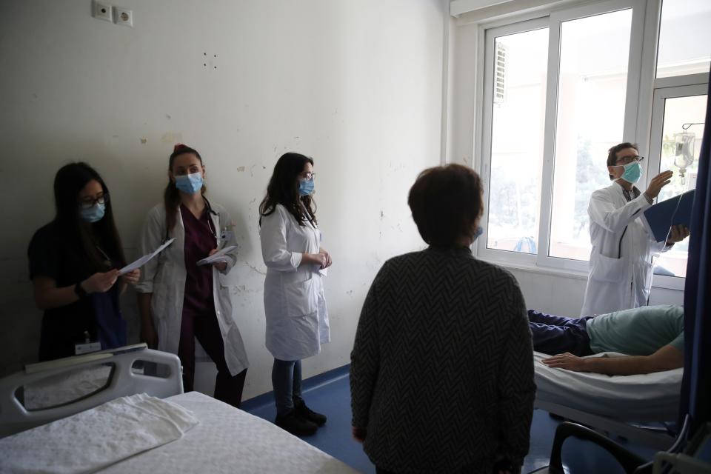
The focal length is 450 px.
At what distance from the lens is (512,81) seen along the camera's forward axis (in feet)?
12.3

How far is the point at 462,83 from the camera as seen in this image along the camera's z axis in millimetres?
3801

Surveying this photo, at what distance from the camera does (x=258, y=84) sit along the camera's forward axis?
2518 mm

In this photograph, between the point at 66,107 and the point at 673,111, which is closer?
the point at 66,107

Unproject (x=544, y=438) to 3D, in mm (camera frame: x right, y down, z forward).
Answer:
(1002, 1065, 2361)

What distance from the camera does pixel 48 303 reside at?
1.61 m

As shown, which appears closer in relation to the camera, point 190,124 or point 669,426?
point 669,426

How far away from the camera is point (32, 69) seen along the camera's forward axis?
1763 millimetres

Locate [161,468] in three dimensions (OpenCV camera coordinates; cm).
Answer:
(-54, 64, 124)

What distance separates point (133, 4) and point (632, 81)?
3042 mm

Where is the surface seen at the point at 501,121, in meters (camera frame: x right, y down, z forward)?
(1.24, -0.98, 3.79)

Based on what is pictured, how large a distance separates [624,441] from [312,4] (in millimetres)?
3001

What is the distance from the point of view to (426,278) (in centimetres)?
103

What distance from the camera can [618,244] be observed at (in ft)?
8.75

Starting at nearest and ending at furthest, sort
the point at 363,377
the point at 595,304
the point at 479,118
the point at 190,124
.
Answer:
1. the point at 363,377
2. the point at 190,124
3. the point at 595,304
4. the point at 479,118

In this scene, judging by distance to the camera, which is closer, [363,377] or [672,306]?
[363,377]

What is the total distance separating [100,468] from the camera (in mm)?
1228

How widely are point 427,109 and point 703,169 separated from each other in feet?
8.34

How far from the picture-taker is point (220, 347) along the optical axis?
2.18 m

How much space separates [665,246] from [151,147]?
2785 mm

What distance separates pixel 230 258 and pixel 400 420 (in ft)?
4.60

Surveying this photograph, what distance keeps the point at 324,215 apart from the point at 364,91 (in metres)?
0.93

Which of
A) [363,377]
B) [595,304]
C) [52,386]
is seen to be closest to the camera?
[363,377]
